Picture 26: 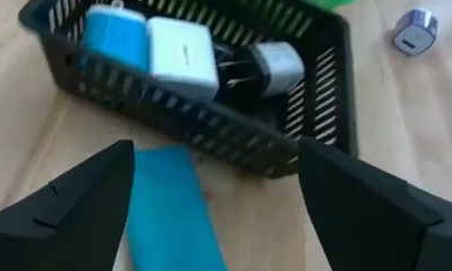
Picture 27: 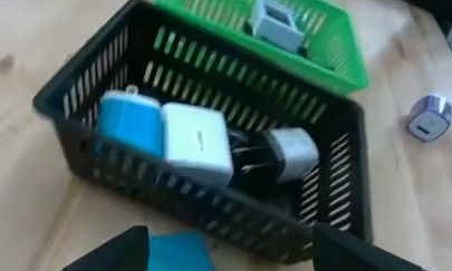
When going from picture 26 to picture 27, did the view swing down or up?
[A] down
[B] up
B
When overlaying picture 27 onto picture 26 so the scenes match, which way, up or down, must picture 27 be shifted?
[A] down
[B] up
B
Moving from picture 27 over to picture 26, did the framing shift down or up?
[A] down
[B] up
A
